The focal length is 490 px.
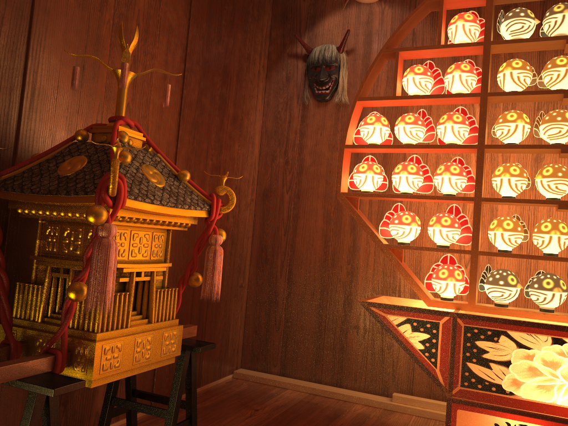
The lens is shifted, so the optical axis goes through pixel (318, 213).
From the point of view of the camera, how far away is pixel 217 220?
8.96 ft

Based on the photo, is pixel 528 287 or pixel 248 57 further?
pixel 248 57

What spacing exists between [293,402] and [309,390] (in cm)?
19

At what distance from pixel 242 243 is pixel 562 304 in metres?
1.79

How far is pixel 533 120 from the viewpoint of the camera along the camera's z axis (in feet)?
8.38

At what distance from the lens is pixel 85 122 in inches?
73.5

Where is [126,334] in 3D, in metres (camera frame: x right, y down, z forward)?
(-0.57, 0.36, 1.45)

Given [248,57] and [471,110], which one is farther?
[248,57]

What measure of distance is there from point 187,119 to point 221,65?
0.45 metres

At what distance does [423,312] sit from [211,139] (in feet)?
4.74

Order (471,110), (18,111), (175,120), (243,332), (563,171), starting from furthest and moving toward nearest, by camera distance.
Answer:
(243,332) > (471,110) > (175,120) > (563,171) > (18,111)

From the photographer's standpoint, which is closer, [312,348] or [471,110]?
[471,110]

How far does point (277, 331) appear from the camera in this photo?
9.78ft

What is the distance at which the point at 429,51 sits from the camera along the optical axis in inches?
85.6

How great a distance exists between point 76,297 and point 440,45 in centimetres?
173

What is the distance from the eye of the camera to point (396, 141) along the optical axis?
2.81 meters

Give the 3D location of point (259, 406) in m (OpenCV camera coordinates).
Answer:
(-0.30, 0.98, 2.47)

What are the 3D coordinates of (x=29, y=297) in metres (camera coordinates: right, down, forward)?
(-0.86, 0.25, 1.46)

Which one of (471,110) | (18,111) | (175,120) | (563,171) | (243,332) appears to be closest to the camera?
(18,111)

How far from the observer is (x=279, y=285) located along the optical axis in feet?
9.85

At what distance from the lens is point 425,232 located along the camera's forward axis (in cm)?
271

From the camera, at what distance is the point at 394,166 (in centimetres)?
280

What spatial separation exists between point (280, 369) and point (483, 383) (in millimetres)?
1434
